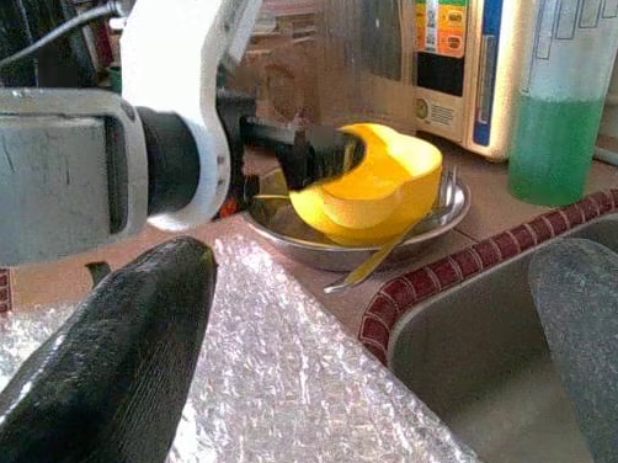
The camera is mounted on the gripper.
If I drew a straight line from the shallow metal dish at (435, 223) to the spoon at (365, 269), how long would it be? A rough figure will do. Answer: 6 centimetres
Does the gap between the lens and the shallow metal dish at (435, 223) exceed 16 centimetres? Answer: Yes
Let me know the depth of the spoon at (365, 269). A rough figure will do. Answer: 30 centimetres
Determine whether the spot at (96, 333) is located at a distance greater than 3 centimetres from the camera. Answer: Yes
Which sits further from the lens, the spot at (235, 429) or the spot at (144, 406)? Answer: The spot at (235, 429)
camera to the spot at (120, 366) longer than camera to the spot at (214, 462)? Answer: No
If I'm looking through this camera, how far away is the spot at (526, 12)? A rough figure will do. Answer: 35 centimetres
